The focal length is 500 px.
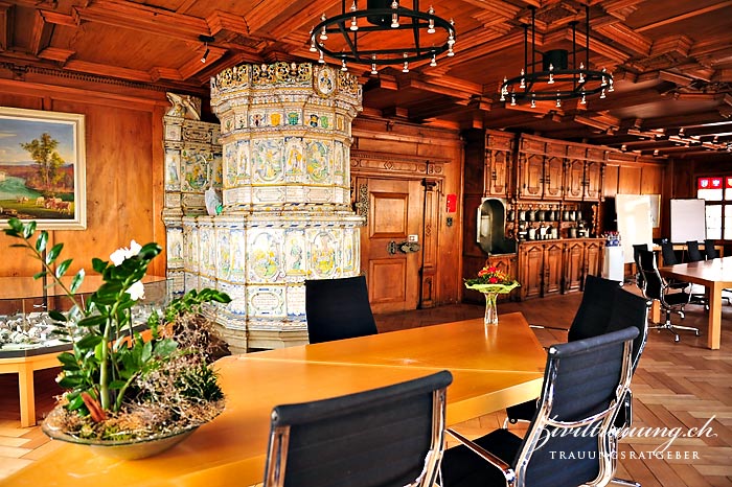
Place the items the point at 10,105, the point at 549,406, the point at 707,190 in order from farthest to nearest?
the point at 707,190, the point at 10,105, the point at 549,406

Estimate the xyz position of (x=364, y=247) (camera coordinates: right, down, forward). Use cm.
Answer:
(-2, 5, 748)

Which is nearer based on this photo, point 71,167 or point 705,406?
point 705,406

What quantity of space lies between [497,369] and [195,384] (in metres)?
1.38

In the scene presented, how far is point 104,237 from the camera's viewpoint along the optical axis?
5875 mm

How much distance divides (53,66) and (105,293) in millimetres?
5219

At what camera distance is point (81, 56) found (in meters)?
5.31

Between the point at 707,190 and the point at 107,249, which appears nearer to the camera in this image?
the point at 107,249

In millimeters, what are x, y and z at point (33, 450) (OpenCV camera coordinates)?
(-2110, 1319, 3209)

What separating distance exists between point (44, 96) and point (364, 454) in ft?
19.2

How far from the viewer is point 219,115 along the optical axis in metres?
5.88

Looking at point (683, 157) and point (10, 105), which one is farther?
point (683, 157)

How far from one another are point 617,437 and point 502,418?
63.7 inches

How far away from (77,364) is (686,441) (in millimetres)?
3670

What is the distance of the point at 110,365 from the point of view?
1.40 meters

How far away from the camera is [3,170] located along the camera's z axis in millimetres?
5215

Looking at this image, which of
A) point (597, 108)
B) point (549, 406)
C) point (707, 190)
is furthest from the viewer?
point (707, 190)

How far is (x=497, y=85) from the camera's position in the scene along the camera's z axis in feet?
20.6

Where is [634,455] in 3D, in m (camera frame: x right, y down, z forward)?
(1.67, 1.32, 3.14)

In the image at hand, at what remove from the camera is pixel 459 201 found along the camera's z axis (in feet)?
28.6

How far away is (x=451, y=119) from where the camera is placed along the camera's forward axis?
8.09 m

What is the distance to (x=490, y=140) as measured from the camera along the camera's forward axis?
28.2ft

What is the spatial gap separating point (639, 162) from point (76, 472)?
13774 millimetres
